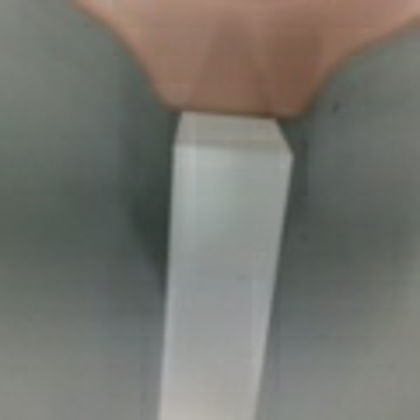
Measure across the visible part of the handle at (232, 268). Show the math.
Actual size ≈ 1.8 cm
Endpoints: (170, 265), (275, 271)
Apparent size = √((275 − 170)² + (271 − 265)²) = 105 px
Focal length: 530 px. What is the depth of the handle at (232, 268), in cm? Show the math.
Distance = focal length × actual size / apparent size = 530 × 1.8 / 105 = 9.1 cm
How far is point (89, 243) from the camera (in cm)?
13.6
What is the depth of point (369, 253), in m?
0.139
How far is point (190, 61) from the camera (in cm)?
10.1
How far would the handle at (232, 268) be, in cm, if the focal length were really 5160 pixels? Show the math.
Distance = focal length × actual size / apparent size = 5160 × 1.8 / 105 = 88.5 cm
